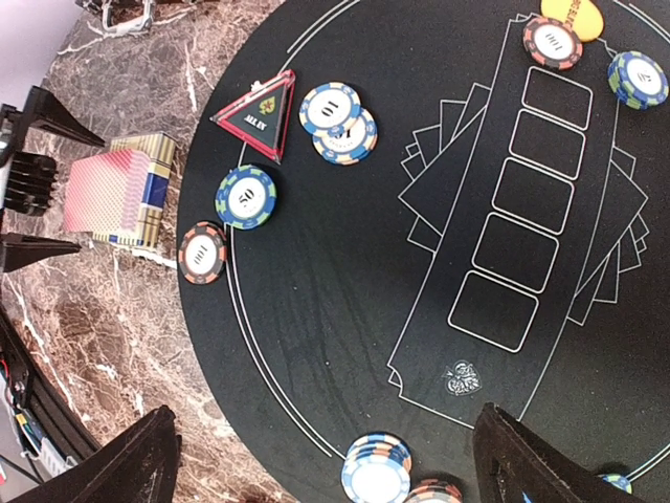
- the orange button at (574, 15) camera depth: 174 mm
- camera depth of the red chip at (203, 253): 233 mm
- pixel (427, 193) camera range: 200 mm
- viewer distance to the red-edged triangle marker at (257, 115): 234 mm
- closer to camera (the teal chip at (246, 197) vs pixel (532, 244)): pixel (532, 244)
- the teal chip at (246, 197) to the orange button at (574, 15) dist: 269 mm
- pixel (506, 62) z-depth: 191 mm
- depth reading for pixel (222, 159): 245 mm
